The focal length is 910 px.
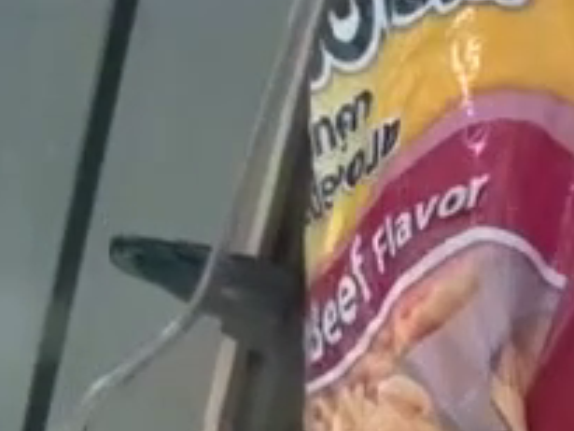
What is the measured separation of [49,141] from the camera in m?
2.03

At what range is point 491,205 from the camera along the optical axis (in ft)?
0.34

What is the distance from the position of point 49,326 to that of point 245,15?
2.438 feet

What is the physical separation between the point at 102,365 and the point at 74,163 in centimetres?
42.3

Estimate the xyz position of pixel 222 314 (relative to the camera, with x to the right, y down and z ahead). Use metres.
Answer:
(-0.017, 0.029, 0.267)

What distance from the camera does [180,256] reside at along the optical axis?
0.941 ft

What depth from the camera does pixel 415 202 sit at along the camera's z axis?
0.378 ft

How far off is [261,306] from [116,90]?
1.68 meters

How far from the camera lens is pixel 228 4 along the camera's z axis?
5.592 feet

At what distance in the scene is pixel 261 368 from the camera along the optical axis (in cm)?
26.7

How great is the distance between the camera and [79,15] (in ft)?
6.63

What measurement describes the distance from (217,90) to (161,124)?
15.5cm

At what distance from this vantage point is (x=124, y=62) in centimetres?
189.0

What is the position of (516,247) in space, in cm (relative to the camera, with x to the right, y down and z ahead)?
(2.6, 0.4, 10.1)

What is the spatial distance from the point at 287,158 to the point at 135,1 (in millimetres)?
1686

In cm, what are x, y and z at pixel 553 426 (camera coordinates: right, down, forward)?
(2.7, 2.2, 8.9)

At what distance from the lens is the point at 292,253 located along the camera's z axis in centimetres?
27.3

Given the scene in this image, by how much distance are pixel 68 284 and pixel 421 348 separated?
6.074 feet
